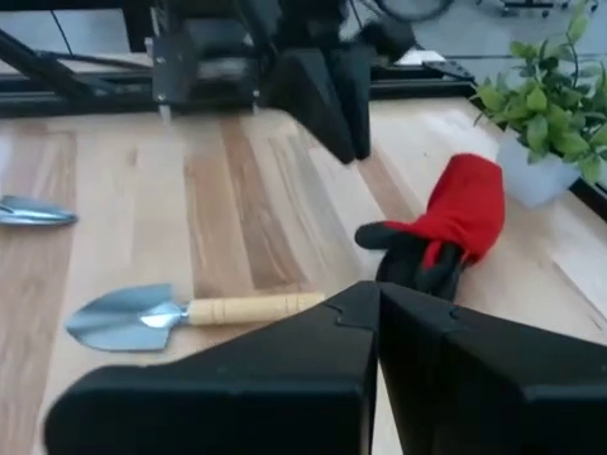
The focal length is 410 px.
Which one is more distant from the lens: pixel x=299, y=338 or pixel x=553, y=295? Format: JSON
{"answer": "pixel x=553, y=295"}

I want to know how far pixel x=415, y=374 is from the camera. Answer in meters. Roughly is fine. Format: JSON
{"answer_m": 0.07}

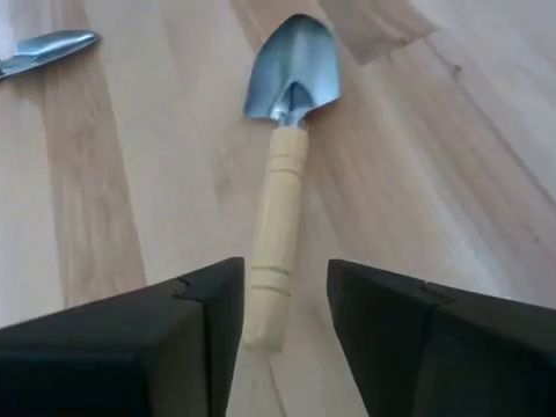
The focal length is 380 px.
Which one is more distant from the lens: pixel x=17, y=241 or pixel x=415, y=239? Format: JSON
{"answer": "pixel x=17, y=241"}

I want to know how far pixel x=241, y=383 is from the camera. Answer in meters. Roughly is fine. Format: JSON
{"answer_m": 0.14}

